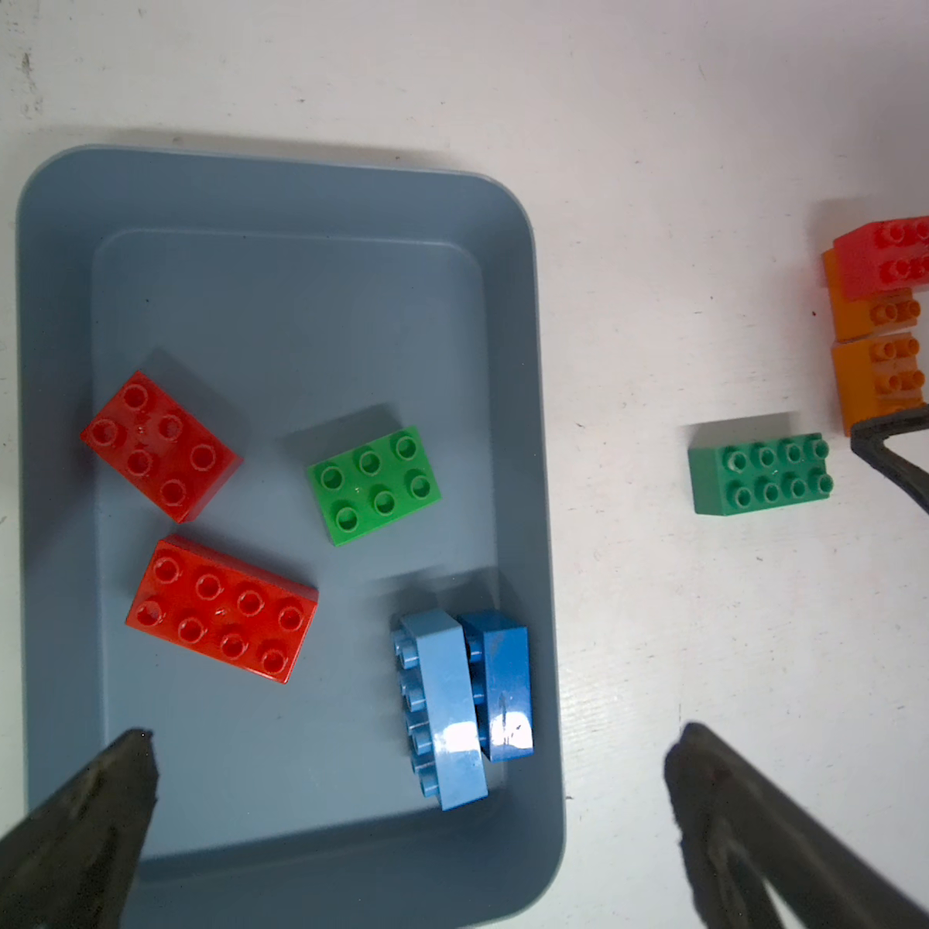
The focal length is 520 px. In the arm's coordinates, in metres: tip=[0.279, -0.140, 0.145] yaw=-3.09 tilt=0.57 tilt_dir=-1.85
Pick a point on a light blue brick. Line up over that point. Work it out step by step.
Light blue brick: at (428, 636)
Going straight down, the gripper lands at: (355, 601)
Gap right in the picture ≈ 0.026 m
Gap up in the picture ≈ -0.008 m
Picture right, in the arm's axes = (cos(yaw), sin(yaw)) = (cos(-3.09), sin(-3.09)) = (-0.999, -0.052)
Picture up, in the arm's axes = (-sin(yaw), cos(yaw)) = (0.052, -0.999)
Move = gap right × picture right + gap up × picture up = 0.026 × (-0.999, -0.052) + (-0.008) × (0.052, -0.999) = (-0.026, 0.007) m
Target = tip + move = (0.279, -0.140) + (-0.026, 0.007) = (0.253, -0.133) m
Distance to move = √((-0.026)² + 0.007²) = 0.027 m
Lined up before moving (within 0.02 m)? 0.027 ≥ 0.02, so no
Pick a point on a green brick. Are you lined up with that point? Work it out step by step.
Green brick: at (371, 485)
Going straight down, the gripper lands at: (355, 601)
Gap right in the picture ≈ 0.004 m
Gap up in the picture ≈ 0.047 m
Picture right, in the arm's axes = (cos(yaw), sin(yaw)) = (cos(-3.09), sin(-3.09)) = (-0.999, -0.052)
Picture up, in the arm's axes = (-sin(yaw), cos(yaw)) = (0.052, -0.999)
Move = gap right × picture right + gap up × picture up = 0.004 × (-0.999, -0.052) + 0.047 × (0.052, -0.999) = (-0.002, -0.047) m
Target = tip + move = (0.279, -0.140) + (-0.002, -0.047) = (0.277, -0.187) m
Distance to move = √((-0.002)² + (-0.047)²) = 0.047 m
Lined up (within 0.02 m)? 0.047 ≥ 0.02, so no
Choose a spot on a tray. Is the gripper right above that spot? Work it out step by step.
Tray: at (320, 298)
Going straight down, the gripper lands at: (355, 601)
Gap right in the picture ≈ -0.016 m
Gap up in the picture ≈ 0.125 m
Picture right, in the arm's axes = (cos(yaw), sin(yaw)) = (cos(-3.09), sin(-3.09)) = (-0.999, -0.052)
Picture up, in the arm's axes = (-sin(yaw), cos(yaw)) = (0.052, -0.999)
Move = gap right × picture right + gap up × picture up = -0.016 × (-0.999, -0.052) + 0.125 × (0.052, -0.999) = (0.022, -0.124) m
Target = tip + move = (0.279, -0.140) + (0.022, -0.124) = (0.301, -0.264) m
Distance to move = √(0.022² + (-0.124)²) = 0.126 m
Lined up (within 0.02 m)? 0.126 ≥ 0.02, so no
